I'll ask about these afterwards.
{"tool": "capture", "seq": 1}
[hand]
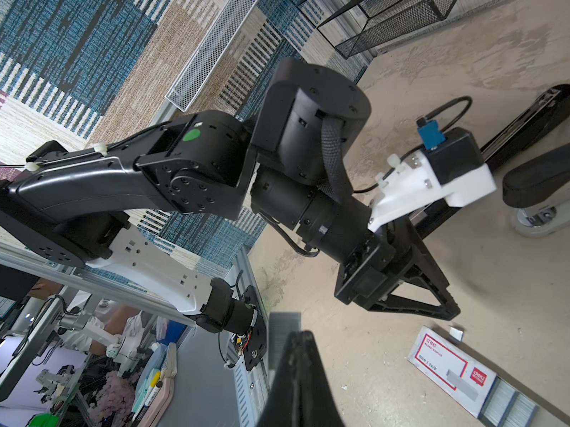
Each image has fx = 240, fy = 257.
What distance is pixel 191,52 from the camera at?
65.0 centimeters
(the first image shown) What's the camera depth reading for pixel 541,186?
18.6 centimeters
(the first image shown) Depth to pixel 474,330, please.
22.8 centimeters
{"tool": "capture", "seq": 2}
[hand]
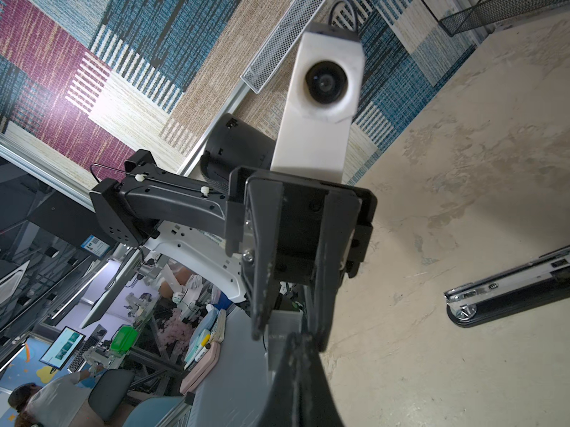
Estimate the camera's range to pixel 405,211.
45.0 centimeters
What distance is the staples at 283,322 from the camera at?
9.8 centimeters
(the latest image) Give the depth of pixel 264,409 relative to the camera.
6.2 centimeters
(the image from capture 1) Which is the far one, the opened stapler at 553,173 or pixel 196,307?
pixel 196,307
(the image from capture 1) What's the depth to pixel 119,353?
123.0 centimeters
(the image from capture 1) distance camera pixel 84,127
63.6 centimeters
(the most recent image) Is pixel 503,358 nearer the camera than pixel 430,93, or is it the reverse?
pixel 503,358
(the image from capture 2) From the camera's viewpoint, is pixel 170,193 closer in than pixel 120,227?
yep
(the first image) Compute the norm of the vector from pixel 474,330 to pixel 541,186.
13.9 centimeters
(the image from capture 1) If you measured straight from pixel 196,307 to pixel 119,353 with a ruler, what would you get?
111.7 centimeters
